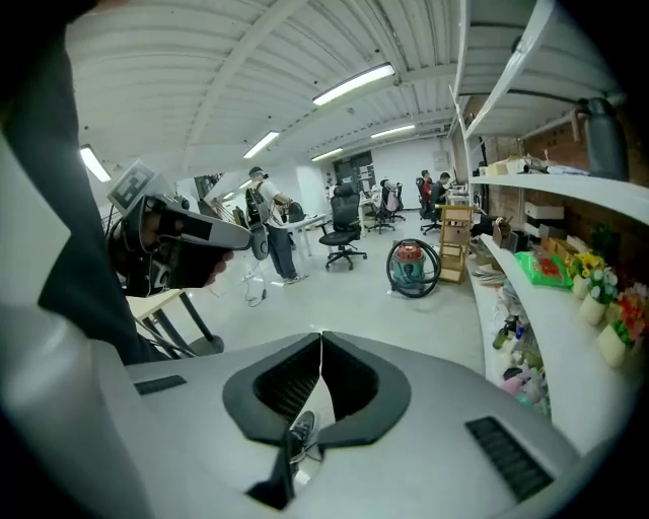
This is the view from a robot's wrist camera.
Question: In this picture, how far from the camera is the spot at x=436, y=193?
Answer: ~2.37 m

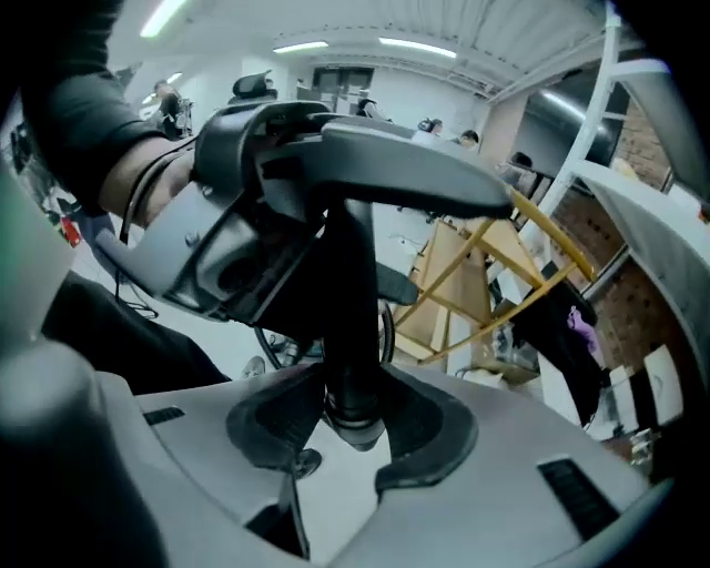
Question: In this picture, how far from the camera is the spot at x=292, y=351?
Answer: ~0.48 m

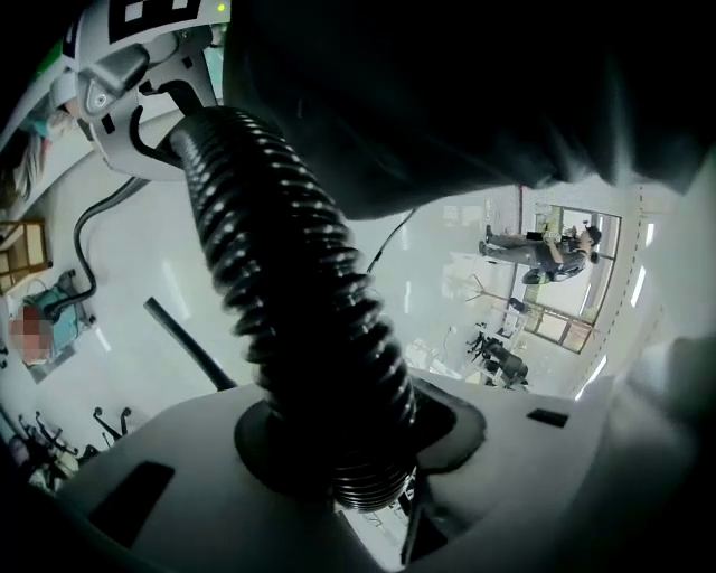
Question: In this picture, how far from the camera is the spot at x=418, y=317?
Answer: ~1.61 m

